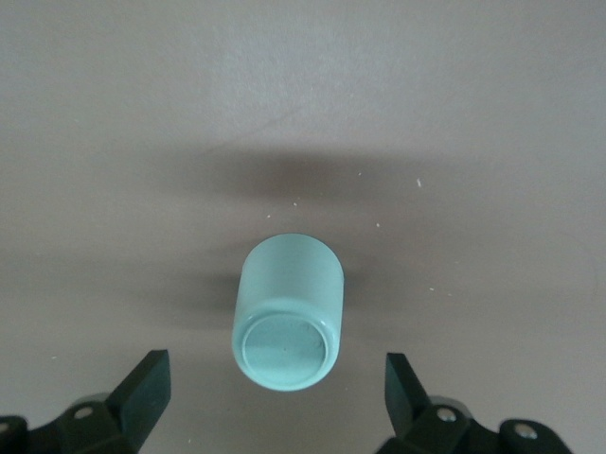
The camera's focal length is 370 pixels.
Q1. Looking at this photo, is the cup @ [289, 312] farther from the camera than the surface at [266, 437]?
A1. No.

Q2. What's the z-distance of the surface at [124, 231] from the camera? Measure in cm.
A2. 25.9 cm.

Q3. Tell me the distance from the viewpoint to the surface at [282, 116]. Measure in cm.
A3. 23.6 cm.

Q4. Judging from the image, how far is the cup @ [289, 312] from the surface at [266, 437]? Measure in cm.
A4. 18.9 cm.

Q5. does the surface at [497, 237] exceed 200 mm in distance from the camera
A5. Yes.

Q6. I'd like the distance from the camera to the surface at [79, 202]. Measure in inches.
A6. 10.0 in.

